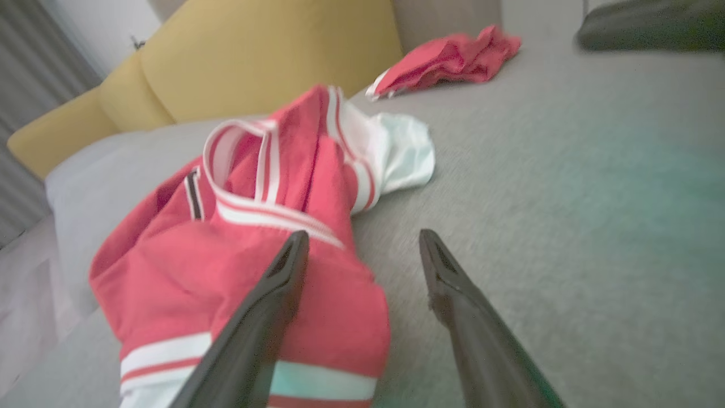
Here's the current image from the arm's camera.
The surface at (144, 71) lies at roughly 1167mm from the camera.
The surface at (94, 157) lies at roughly 1272mm from the camera.
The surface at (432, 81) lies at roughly 346mm from the camera.
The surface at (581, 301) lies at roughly 116mm from the camera.
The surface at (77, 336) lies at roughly 217mm from the camera.
